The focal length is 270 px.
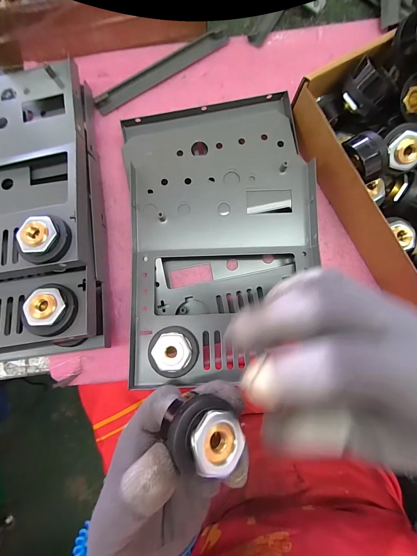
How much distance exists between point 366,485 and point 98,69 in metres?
0.530

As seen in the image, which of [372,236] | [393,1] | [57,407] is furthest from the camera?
[57,407]

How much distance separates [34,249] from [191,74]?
224 millimetres

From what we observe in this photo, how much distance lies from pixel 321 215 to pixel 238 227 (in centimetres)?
8.6

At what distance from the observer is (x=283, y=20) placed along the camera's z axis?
27.5 centimetres

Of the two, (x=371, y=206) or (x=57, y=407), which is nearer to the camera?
(x=371, y=206)

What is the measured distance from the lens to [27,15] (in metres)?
0.222

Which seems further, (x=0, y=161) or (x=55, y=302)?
(x=0, y=161)

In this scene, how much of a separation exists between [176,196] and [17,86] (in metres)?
0.174

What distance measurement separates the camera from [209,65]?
265mm

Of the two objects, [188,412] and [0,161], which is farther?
[0,161]

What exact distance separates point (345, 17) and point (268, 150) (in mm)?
189

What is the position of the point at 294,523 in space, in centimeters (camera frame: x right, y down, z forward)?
(7.5, 21.2, 23.2)

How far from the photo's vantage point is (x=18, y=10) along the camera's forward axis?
0.711 feet

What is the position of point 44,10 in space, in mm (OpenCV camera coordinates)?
(-134, -219, 219)

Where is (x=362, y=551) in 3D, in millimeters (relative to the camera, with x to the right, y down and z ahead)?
(113, 201, 197)

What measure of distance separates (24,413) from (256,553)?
1022 millimetres

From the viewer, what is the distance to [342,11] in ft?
0.919

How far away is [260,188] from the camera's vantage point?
0.232 m

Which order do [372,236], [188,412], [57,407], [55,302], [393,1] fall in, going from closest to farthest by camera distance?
1. [188,412]
2. [55,302]
3. [372,236]
4. [393,1]
5. [57,407]

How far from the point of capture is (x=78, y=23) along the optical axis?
0.240 meters

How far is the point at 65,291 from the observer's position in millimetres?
198

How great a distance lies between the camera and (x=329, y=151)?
220mm
